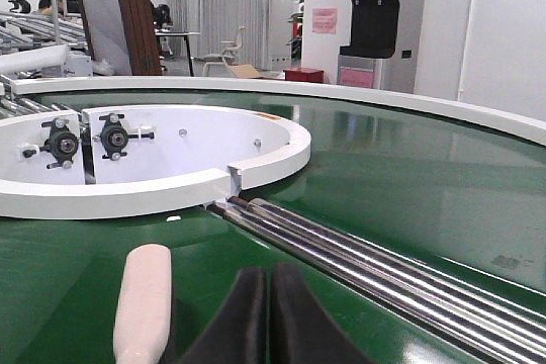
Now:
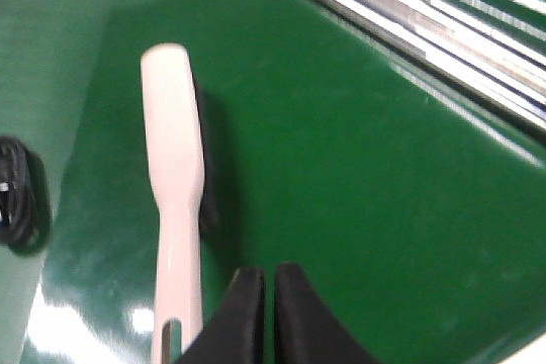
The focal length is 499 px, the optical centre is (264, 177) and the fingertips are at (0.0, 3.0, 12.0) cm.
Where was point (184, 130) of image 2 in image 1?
[157, 299]
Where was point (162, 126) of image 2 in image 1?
[136, 295]
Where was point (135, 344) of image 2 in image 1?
out of view
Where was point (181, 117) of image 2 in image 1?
[156, 290]
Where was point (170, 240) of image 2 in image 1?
out of view
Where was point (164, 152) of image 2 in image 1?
[133, 311]
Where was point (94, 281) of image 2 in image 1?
out of view
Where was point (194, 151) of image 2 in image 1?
[163, 315]
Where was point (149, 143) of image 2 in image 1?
[119, 307]
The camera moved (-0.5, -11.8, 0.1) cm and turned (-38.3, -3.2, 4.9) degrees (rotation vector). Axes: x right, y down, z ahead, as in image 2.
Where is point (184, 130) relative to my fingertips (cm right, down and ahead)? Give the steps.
Match in image 1: (157, 299)
Lens distortion: small
Without the rotation = (157, 299) rotated by (38.3, 3.2, -4.9) degrees = (177, -42)
Parallax in y = -42 − 130 = -172 px
Pixels from centre = -42 − 177 = -219 px
Depth = (focal length × move down − pixels from centre × move ahead) / parallax = (499 × (-11.8) − (-219) × 0.1) / (-172) = (-5888.2 − (-21.9)) / (-172) = -5866.3 / (-172) = 34.1 cm
Right of the camera = (x − centre x) × depth / focal length = (184 − 264) × 34.1 / 499 = -5.5 cm
Down from the camera = (y − centre y) × depth / focal length = (130 − 177) × 34.1 / 499 = -3.2 cm
From the fingertips = (right, down, depth) − fingertips = (-5.5, -3.2, 34.1) − (0.0, 3.0, 12.0) = (-5.5, -6.2, 22.1) cm
Between the fingers? no
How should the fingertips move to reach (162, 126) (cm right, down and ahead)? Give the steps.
Match in image 1: (136, 295)
Lens distortion: small
Without the rotation = (136, 295) rotated by (38.3, 3.2, -4.9) degrees = (155, -44)
Parallax in y = -44 − 126 = -170 px
Pixels from centre = -44 − 177 = -221 px
Depth = (focal length × move down − pixels from centre × move ahead) / parallax = (499 × (-11.8) − (-221) × 0.1) / (-170) = (-5888.2 − (-22.1)) / (-170) = -5866.1 / (-170) = 34.5 cm
Right of the camera = (x − centre x) × depth / focal length = (162 − 264) × 34.5 / 499 = -7.1 cm
Down from the camera = (y − centre y) × depth / focal length = (126 − 177) × 34.5 / 499 = -3.5 cm
From the fingertips = (right, down, depth) − fingertips = (-7.1, -3.5, 34.5) − (0.0, 3.0, 12.0) = (-7.1, -6.5, 22.5) cm
Between the fingers? no
